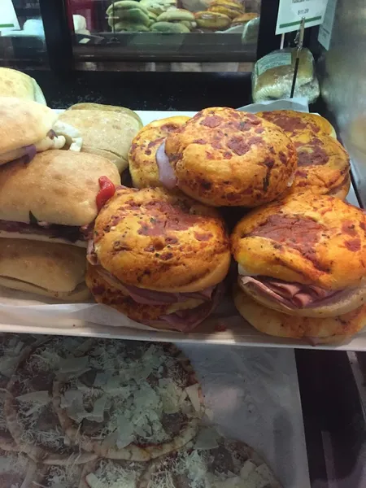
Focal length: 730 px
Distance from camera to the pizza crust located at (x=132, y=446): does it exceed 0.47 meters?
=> Yes
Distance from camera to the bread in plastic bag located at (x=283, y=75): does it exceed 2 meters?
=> No
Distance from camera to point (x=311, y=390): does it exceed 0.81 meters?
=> Yes
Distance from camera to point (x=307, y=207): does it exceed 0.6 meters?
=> Yes
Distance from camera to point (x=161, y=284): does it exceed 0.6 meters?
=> Yes
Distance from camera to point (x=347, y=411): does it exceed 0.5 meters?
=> Yes
